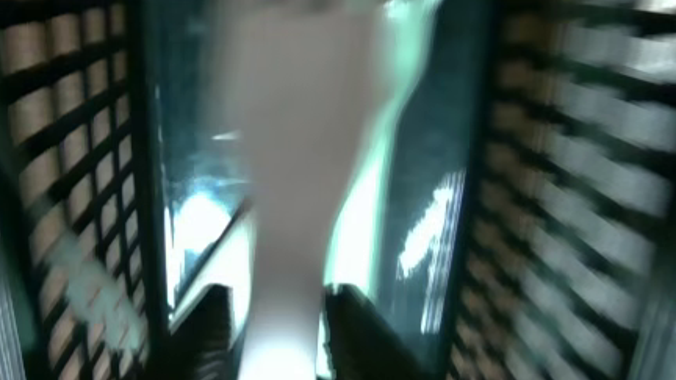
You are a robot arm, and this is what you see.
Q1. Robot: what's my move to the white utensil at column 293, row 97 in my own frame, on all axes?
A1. 0.6 cm right; 1.8 cm up; 6.2 cm forward

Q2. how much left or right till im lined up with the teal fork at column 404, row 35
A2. 3.7 cm right

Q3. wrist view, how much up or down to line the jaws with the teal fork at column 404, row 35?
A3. 3.4 cm up

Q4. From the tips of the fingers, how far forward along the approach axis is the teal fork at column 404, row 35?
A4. Approx. 6.8 cm

